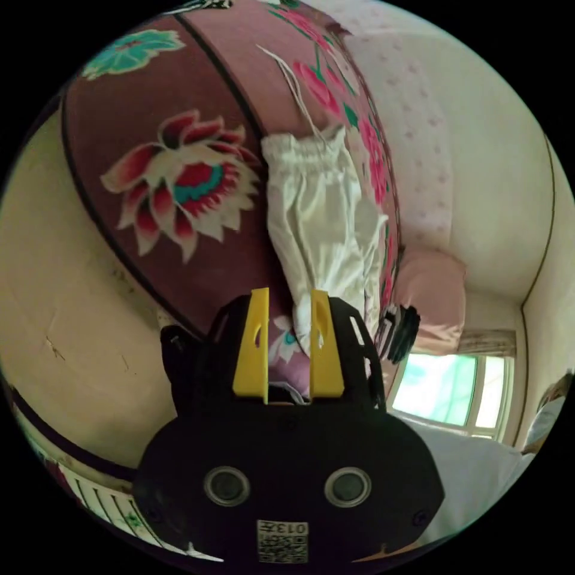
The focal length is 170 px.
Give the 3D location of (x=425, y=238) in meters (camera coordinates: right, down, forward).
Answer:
(1.533, -0.599, 1.505)

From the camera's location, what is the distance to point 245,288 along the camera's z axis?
19.3cm

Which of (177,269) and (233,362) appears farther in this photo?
(177,269)

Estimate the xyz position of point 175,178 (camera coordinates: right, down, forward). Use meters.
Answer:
(-0.103, -0.099, 0.107)

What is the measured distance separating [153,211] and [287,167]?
0.158 metres

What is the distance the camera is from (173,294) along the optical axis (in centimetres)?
13.3

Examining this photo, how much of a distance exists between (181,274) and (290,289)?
0.132m

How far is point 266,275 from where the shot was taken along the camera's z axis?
0.214m

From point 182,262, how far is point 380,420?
0.574 ft

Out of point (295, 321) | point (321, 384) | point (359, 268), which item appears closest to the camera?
point (321, 384)

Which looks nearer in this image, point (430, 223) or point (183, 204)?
point (183, 204)

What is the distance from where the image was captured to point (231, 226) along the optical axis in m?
0.163

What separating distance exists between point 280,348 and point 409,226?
79.26 inches

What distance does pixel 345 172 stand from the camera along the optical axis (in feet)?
0.952

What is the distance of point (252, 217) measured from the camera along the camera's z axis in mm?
180

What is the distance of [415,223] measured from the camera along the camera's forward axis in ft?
4.783

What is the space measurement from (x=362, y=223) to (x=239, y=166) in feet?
1.255

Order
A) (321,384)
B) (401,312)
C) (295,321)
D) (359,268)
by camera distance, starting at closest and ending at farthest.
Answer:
(321,384), (295,321), (359,268), (401,312)

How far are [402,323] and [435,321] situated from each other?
2.075 ft

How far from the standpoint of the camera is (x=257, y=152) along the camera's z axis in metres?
0.162

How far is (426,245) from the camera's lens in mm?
1550

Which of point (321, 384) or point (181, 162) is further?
point (181, 162)

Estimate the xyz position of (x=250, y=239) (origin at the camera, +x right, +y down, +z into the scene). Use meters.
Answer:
(-0.048, -0.059, 0.184)
